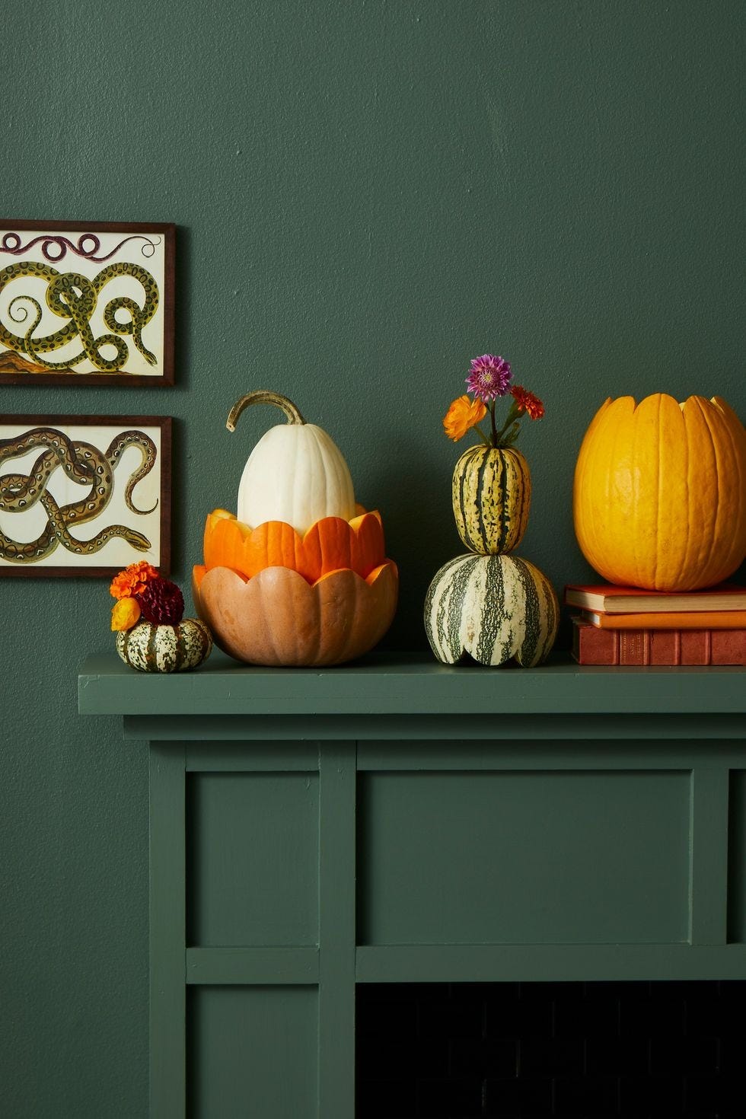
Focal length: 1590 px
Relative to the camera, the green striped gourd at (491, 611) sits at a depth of 5.9 ft.
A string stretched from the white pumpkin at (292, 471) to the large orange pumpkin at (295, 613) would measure 0.6 ft.
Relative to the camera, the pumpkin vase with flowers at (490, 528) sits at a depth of 6.1 ft.
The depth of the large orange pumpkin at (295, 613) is 5.9 ft.
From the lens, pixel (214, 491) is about 6.8 ft away.
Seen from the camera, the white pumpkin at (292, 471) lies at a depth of 6.1 ft.
